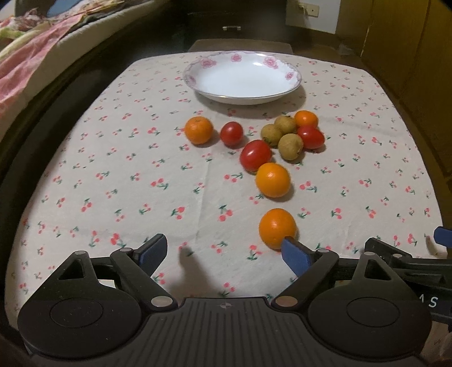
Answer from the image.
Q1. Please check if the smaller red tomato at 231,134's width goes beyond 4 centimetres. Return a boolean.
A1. false

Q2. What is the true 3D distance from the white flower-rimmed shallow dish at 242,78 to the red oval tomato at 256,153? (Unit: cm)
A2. around 20 centimetres

